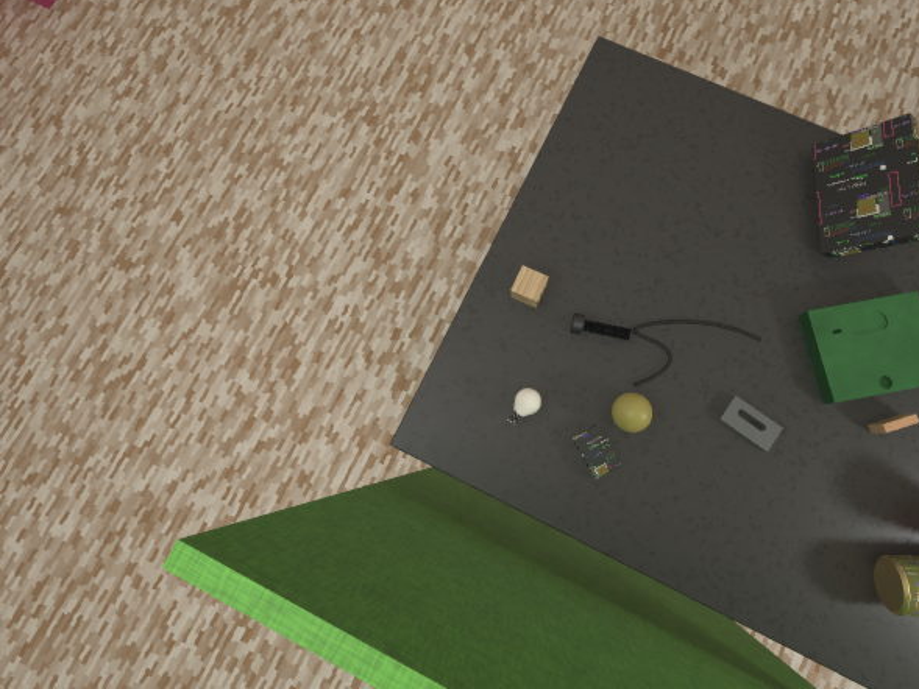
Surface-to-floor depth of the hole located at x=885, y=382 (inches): 0.4
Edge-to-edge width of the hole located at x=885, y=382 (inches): 0.7
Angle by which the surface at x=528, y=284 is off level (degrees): 0
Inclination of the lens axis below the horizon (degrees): 79
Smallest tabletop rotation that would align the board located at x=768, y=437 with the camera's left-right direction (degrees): 37
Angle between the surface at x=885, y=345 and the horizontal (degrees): 0
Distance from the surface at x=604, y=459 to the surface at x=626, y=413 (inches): 3.0
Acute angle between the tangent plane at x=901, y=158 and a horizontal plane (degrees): 48
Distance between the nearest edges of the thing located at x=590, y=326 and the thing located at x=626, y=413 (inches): 3.1
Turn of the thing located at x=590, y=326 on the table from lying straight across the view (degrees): 13
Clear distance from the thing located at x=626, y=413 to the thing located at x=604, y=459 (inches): 0.8
